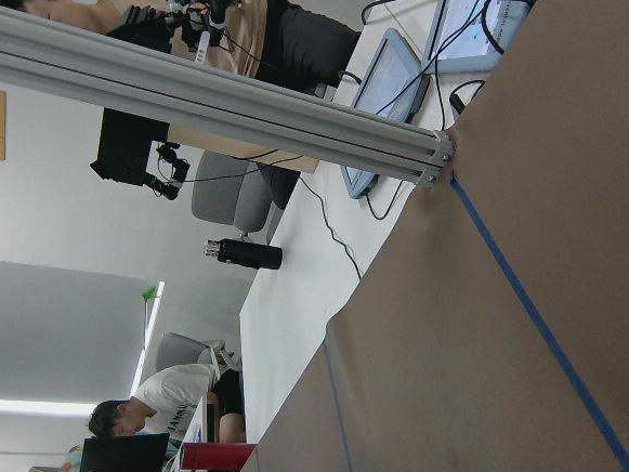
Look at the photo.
Point (293, 57) sits 146 cm from the camera.
The distance from the camera to point (518, 380) is 46 cm.
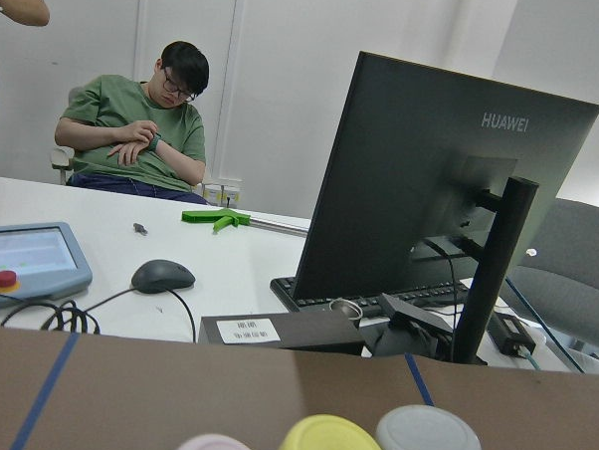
Point (452, 140) sits 59 cm from the camera.
The distance from the camera to point (171, 165) is 173 cm.
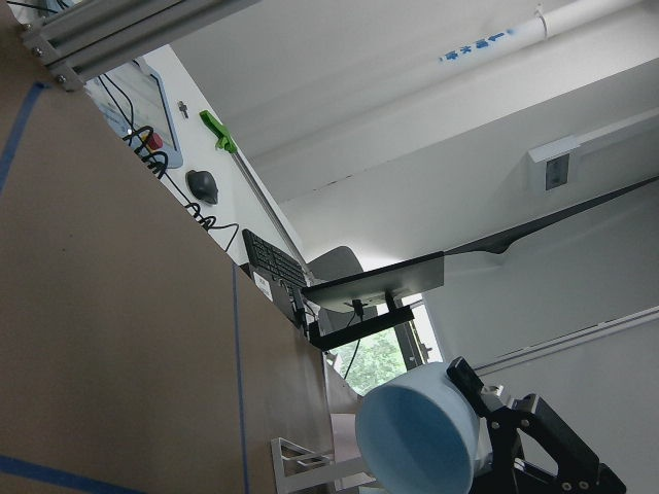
Point (169, 323) sits 55 cm from the camera.
The distance from the camera to point (626, 56) is 223 cm.
